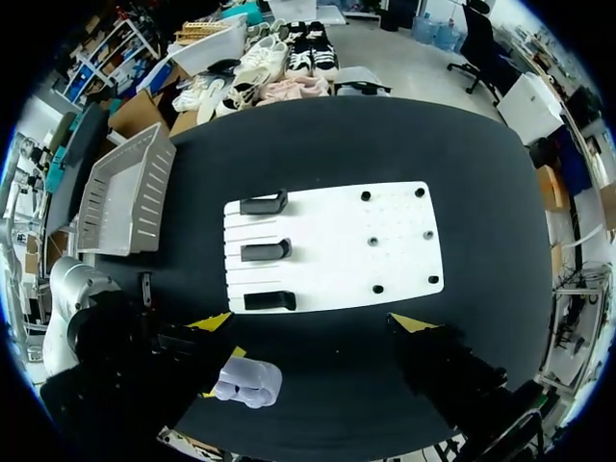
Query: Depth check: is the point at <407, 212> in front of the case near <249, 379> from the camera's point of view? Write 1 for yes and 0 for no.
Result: 0
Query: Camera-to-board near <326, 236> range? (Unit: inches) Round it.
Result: In camera coordinates, the board near <326, 236> has a depth of 10in.
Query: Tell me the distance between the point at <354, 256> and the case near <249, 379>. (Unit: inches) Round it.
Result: The segment joining the point at <354, 256> and the case near <249, 379> has a length of 8in.
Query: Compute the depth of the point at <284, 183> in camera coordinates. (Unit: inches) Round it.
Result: Judging by eye, the point at <284, 183> is 11in from the camera.
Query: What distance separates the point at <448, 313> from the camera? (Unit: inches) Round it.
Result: Along the camera's viewing axis, the point at <448, 313> is 9in out.
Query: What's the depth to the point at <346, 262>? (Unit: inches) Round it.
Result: Along the camera's viewing axis, the point at <346, 262> is 10in out.
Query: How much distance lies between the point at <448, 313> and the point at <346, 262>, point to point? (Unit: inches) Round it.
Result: In the real scene, the point at <448, 313> and the point at <346, 262> are separated by 7in, point to point.
